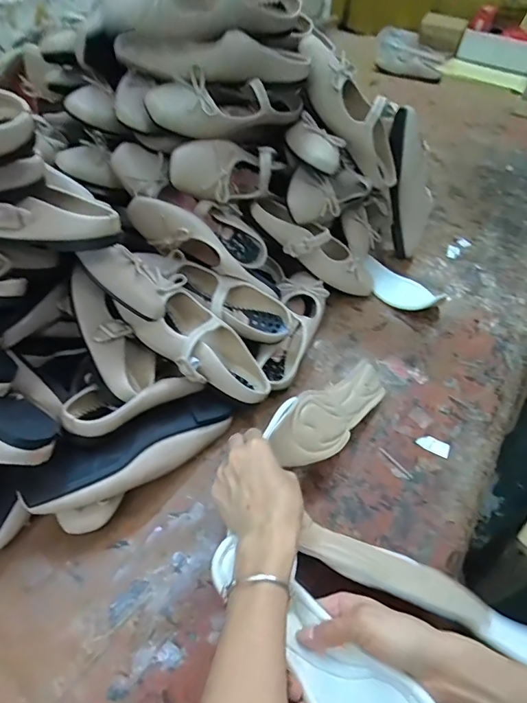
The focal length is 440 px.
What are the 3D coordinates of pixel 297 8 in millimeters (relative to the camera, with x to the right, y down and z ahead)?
(45, -455, 588)

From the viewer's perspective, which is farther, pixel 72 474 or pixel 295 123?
pixel 295 123

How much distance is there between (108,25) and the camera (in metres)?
0.51

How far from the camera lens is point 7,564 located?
438 mm

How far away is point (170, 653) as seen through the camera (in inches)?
15.59

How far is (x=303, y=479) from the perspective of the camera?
51.4 centimetres

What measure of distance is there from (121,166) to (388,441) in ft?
1.66

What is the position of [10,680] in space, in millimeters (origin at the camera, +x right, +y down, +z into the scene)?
(-216, 280, 378)

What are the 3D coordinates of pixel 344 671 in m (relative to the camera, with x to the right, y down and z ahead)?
(0.064, 0.252, 0.349)

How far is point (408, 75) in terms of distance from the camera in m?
1.60

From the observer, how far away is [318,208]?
0.67 metres

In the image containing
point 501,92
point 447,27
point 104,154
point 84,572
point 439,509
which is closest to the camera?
point 84,572

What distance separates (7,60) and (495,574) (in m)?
1.37

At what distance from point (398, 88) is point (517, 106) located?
0.48m

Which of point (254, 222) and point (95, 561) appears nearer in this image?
point (95, 561)

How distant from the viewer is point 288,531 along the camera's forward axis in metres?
0.37

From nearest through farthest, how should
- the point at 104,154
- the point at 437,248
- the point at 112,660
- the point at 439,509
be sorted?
the point at 112,660
the point at 439,509
the point at 104,154
the point at 437,248

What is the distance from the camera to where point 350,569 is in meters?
0.41

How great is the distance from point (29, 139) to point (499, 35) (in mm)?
2048

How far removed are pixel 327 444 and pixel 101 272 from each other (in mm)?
307

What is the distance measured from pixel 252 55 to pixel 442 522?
622mm

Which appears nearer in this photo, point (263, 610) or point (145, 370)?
point (263, 610)

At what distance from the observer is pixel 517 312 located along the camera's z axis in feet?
2.38
